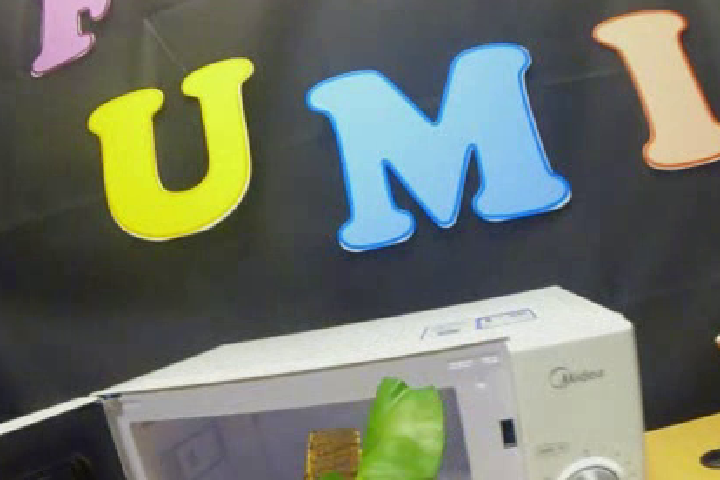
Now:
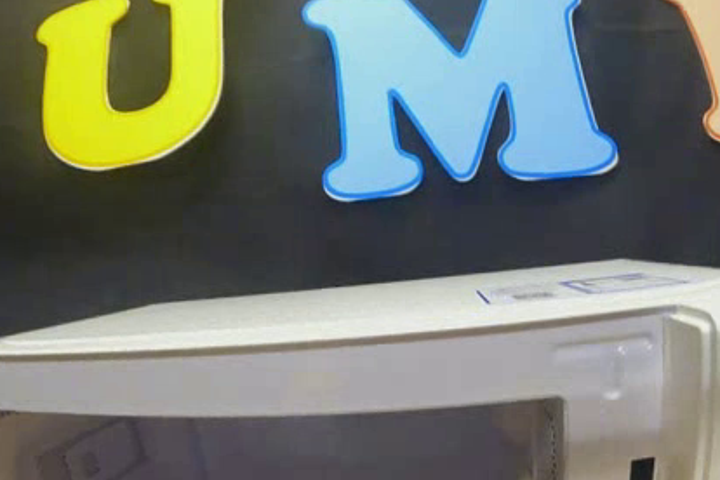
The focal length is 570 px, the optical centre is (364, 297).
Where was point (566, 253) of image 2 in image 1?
[535, 276]
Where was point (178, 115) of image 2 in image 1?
[219, 192]
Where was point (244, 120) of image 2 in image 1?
[272, 192]
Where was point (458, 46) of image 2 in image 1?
[432, 116]
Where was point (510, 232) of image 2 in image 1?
[488, 264]
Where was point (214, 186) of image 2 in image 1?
[255, 246]
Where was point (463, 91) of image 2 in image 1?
[440, 154]
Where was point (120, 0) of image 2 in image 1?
[155, 94]
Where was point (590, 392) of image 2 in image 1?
[470, 384]
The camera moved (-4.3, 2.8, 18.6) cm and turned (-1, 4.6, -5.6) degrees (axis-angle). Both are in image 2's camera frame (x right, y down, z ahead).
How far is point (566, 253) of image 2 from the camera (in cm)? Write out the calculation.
Same point in image 1: (535, 276)
Lens distortion: too large to triangulate
Estimated depth ≈ 59.2 cm
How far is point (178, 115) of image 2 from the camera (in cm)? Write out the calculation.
Same point in image 1: (219, 192)
Lens distortion: too large to triangulate
Estimated depth ≈ 65.0 cm
